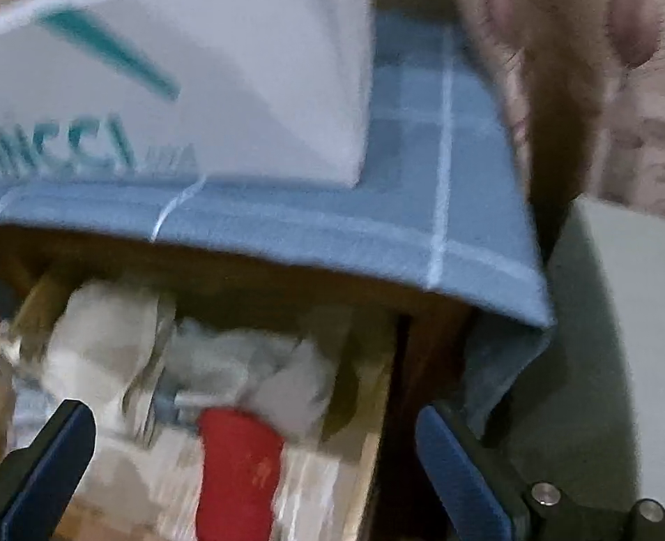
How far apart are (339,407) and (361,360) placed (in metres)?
0.051

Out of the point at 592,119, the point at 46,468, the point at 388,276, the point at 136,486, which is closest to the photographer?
the point at 46,468

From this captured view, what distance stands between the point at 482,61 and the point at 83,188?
31.8cm

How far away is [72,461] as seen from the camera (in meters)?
0.080

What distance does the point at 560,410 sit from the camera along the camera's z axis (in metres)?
0.245

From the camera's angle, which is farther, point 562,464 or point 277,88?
point 562,464

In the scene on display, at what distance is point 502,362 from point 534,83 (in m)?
0.357

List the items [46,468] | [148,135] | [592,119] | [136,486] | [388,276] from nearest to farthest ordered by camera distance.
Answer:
[46,468], [388,276], [148,135], [136,486], [592,119]

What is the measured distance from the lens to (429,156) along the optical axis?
0.236 meters

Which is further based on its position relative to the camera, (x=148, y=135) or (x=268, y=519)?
(x=268, y=519)

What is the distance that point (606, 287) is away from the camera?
21.7 cm

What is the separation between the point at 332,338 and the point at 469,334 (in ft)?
0.571

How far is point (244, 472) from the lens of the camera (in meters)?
0.285

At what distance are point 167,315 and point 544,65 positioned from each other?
0.471m

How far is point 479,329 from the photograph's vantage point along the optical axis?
25.2 cm

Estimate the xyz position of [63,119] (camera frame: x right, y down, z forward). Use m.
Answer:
(-0.149, -0.089, 0.199)

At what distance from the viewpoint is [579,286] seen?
252 mm

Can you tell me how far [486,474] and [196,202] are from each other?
0.177m

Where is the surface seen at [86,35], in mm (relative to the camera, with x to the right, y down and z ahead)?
(-110, -114, 156)

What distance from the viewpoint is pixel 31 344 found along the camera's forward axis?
0.351 m

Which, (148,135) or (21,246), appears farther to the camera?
(21,246)

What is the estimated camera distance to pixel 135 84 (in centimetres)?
17.9

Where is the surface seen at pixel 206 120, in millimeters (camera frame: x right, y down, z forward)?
(-59, -73, 193)
